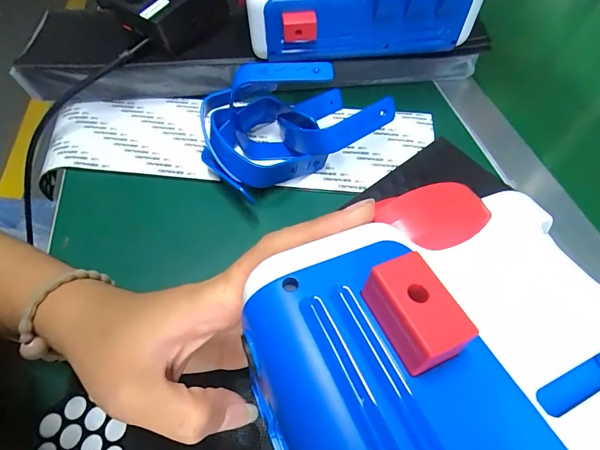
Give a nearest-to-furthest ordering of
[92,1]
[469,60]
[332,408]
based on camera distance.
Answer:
1. [332,408]
2. [469,60]
3. [92,1]

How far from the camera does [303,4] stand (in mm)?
254

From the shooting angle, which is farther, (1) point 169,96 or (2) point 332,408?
(1) point 169,96

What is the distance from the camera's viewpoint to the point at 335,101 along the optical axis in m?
0.32

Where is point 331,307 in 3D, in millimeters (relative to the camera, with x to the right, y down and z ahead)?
(8, 22, 95)

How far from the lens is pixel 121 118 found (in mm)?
328

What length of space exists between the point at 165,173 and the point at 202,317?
0.607 feet

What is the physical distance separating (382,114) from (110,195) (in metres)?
0.24

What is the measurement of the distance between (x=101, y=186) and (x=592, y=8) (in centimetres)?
127.5

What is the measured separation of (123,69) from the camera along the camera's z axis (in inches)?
12.33

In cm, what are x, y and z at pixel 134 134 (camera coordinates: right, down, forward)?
(-14.7, -8.1, 31.5)

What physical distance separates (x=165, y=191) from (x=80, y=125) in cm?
11.0

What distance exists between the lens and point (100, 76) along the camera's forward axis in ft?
1.05

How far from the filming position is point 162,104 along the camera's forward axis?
0.34 meters

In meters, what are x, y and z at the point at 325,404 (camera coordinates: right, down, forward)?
(0.006, 0.044, 0.086)

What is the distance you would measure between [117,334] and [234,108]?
204mm

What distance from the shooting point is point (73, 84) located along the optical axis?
32.6 centimetres

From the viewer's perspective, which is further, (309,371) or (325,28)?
(325,28)

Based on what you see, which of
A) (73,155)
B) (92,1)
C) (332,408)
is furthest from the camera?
(92,1)

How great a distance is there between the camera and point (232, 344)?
0.17 metres

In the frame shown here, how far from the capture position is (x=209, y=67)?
31.5 cm

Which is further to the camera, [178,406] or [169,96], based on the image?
[169,96]

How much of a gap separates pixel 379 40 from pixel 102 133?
253 millimetres
